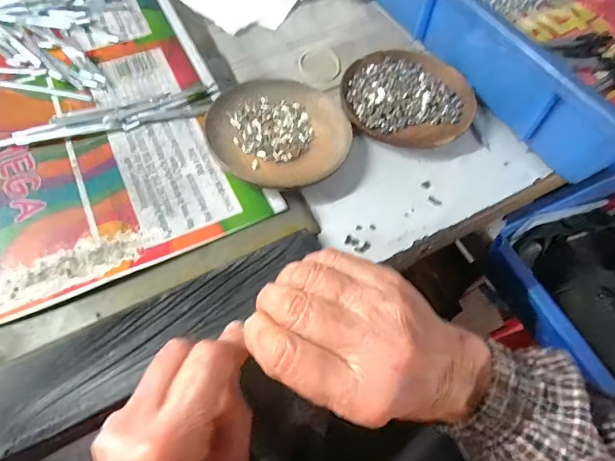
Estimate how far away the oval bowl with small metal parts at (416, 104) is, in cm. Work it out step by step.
Opposite edges: (340, 98), (476, 98)
Physical span ≈ 12.1 cm
Apparent span = 476 − 340 = 136 px
Focal length ≈ 400 px
Depth = focal length × physical span ÷ apparent span = 400 × 12.1 ÷ 136 = 35.6 cm
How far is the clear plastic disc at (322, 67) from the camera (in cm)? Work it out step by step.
Opposite edges: (297, 65), (341, 65)
Physical span ≈ 4.3 cm
Apparent span = 341 − 297 = 44 px
Depth = focal length × physical span ÷ apparent span = 400 × 4.3 ÷ 44 = 39.1 cm
